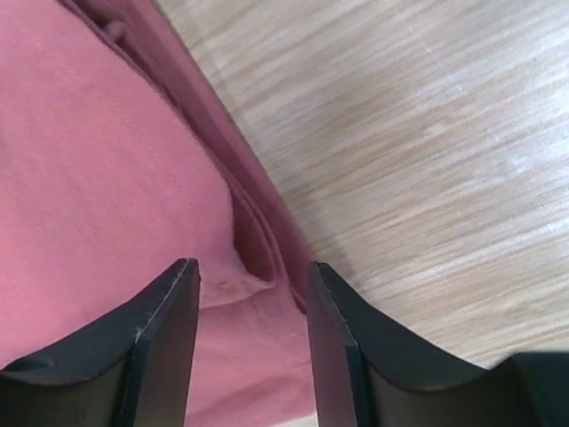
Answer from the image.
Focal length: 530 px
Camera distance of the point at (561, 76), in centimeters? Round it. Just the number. 16
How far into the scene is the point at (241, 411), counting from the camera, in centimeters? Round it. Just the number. 21
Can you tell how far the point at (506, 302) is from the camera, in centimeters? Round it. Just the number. 17
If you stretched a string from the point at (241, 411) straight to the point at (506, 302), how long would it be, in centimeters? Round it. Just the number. 11
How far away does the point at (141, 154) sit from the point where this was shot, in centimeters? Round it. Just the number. 18
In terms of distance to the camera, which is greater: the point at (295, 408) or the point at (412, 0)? point at (295, 408)
